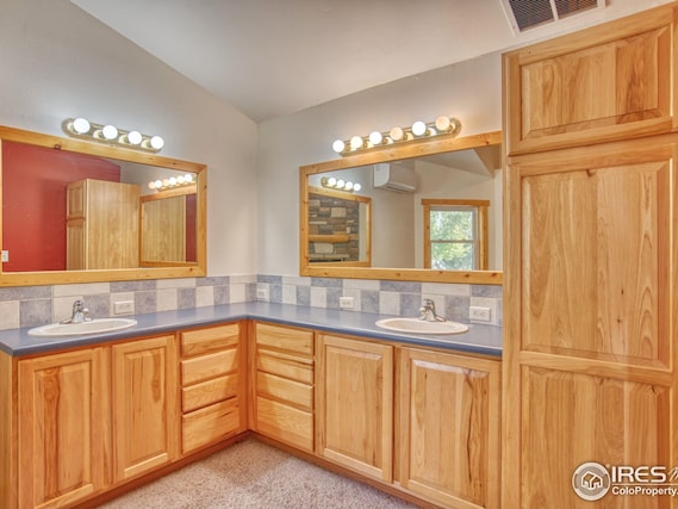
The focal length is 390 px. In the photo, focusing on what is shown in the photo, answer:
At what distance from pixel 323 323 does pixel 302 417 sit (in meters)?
0.61

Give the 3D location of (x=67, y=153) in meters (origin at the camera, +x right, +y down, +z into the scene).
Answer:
(-1.64, -0.61, 2.32)

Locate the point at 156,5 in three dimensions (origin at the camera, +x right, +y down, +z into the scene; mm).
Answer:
(-1065, -1454, 2247)

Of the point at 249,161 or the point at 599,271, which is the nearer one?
the point at 599,271

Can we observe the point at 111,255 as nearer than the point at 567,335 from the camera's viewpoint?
No

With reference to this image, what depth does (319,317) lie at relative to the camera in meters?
2.51

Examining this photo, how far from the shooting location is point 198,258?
118 inches

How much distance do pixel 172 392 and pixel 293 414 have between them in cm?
74

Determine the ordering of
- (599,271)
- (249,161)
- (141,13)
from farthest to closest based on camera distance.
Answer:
(249,161) > (141,13) > (599,271)

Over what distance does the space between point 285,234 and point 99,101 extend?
1545 millimetres

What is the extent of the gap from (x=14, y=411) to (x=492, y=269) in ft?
8.00

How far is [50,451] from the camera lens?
1.80 meters

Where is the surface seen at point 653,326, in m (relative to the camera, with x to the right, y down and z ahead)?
(1.04, 0.24, 1.28)

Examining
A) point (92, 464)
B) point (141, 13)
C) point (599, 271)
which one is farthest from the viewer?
point (141, 13)

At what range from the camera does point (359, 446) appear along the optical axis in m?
2.13

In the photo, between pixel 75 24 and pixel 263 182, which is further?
pixel 263 182

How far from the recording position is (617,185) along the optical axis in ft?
4.36

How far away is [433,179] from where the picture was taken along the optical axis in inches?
96.2

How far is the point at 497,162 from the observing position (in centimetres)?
218

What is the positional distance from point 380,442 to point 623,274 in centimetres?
140

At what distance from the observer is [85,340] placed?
1.88 metres

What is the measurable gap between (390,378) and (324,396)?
1.59 feet

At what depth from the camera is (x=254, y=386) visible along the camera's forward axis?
8.62 feet
